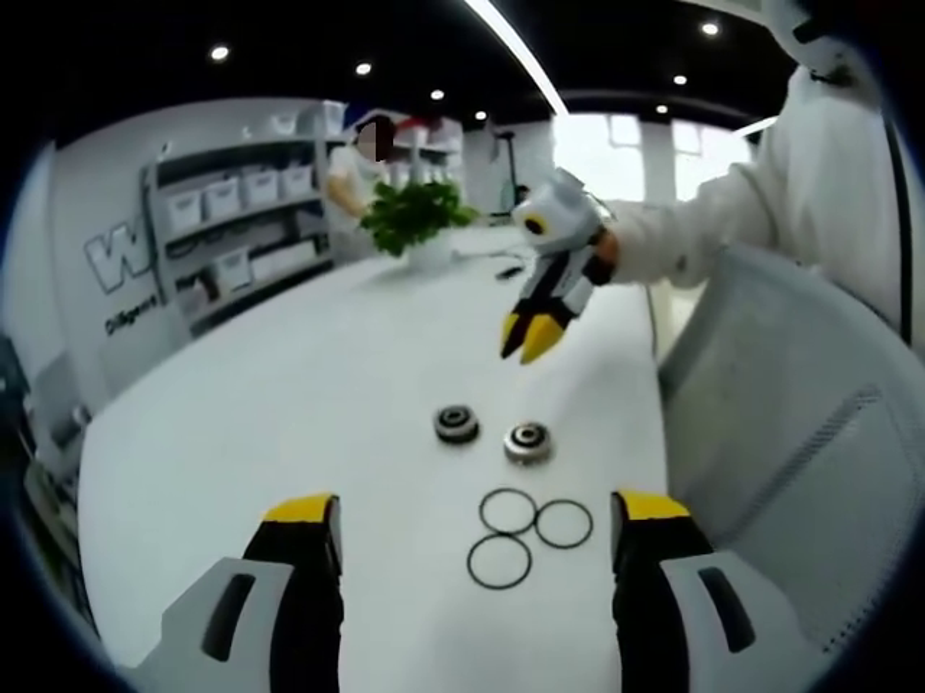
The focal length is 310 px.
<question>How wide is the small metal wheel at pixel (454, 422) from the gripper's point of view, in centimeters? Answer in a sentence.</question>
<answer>The small metal wheel at pixel (454, 422) is roughly 4.2 centimeters across.</answer>
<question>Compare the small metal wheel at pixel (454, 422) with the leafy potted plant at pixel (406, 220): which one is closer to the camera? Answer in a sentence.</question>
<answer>Of the small metal wheel at pixel (454, 422) and the leafy potted plant at pixel (406, 220), the camera is closer to the small metal wheel.</answer>
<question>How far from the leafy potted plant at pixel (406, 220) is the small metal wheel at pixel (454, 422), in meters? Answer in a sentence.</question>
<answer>Going straight from the small metal wheel at pixel (454, 422) to the leafy potted plant at pixel (406, 220) covers 0.704 meters.</answer>
